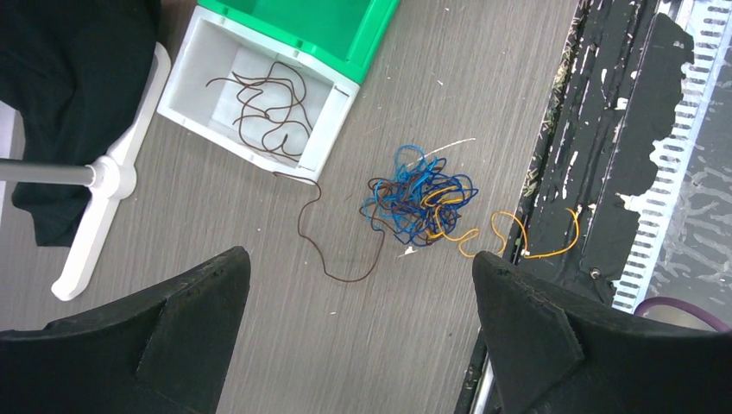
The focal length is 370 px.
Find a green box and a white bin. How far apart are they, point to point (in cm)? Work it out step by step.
Green box: at (334, 29), depth ≈ 42.7 cm
White bin: at (224, 49), depth ≈ 42.9 cm
Offset across the image ≈ 12.9 cm
Depth offset = 42.9 - 42.7 = 0.2 cm
Straight-line distance = √(offset across the image² + depth offset²) = √(12.9² + 0.2²) = 12.9 cm
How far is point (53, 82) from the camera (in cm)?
45.8
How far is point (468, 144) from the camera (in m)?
0.41
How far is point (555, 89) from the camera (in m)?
0.39
